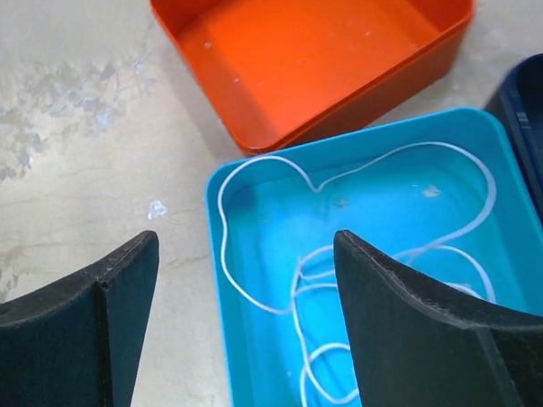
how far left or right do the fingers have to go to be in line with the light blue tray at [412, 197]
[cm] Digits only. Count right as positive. +11.8
